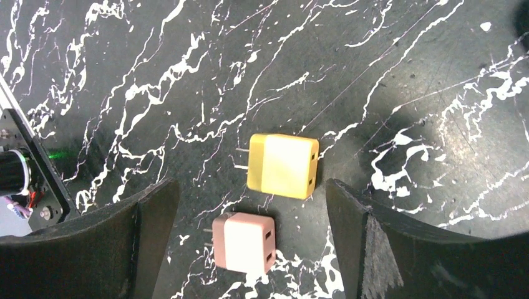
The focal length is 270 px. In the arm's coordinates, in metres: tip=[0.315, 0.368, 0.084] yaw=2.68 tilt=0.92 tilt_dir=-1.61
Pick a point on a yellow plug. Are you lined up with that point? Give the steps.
Yellow plug: pixel (283, 154)
Spot straight below the gripper: (279, 174)
Gap right in the picture ≈ 0.003 m
Gap up in the picture ≈ 0.014 m
Picture right, in the arm's axes = (cos(yaw), sin(yaw)) = (cos(2.68), sin(2.68)) = (-0.895, 0.445)
Picture up, in the arm's axes = (-sin(yaw), cos(yaw)) = (-0.445, -0.895)
Move = gap right × picture right + gap up × picture up = 0.003 × (-0.895, 0.445) + 0.014 × (-0.445, -0.895) = (-0.009, -0.011) m
Goal = tip + move = (0.315, 0.368) + (-0.009, -0.011) = (0.306, 0.357) m
Length of the move = √((-0.009)² + (-0.011)²) = 0.014 m
Lined up (within 0.02 m)? 0.014 < 0.02, so yes
